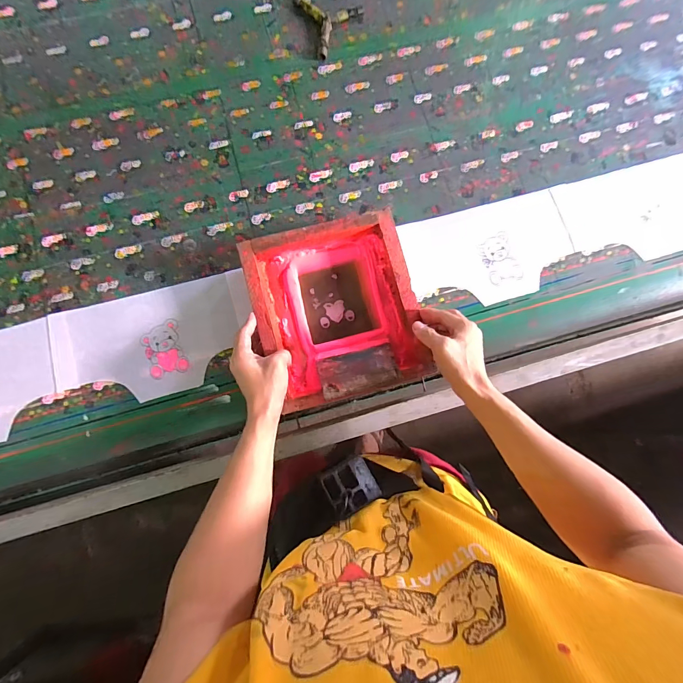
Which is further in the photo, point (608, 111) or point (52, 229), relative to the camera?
point (608, 111)

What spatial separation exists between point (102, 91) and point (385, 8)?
21.17 inches

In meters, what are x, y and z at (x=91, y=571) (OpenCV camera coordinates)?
(-1.009, 0.930, 1.430)

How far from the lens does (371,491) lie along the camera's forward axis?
43.4 centimetres

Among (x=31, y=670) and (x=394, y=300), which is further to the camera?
(x=31, y=670)

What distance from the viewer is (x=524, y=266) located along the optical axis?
23.53 inches

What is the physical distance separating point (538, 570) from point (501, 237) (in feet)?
1.648

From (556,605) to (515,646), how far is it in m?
0.041

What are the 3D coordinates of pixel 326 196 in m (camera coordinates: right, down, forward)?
(-0.027, -0.251, 0.613)

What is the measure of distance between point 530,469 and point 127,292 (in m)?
0.635

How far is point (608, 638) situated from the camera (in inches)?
7.87

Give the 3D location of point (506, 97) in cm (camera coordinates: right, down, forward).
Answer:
(30.0, -44.4, 64.4)

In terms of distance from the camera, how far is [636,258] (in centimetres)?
60.7

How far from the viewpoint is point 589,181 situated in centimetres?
62.6

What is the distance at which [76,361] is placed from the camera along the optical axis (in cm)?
55.9

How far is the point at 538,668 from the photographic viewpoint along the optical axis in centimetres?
19.3

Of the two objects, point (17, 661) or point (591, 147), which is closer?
point (591, 147)

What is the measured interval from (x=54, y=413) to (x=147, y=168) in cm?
42.6

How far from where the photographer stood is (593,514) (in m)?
0.363

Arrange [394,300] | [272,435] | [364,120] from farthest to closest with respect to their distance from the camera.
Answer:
[364,120] → [394,300] → [272,435]

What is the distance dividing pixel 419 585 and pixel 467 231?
1.695 ft

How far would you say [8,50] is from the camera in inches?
24.78

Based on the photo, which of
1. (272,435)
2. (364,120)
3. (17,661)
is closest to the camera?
(272,435)
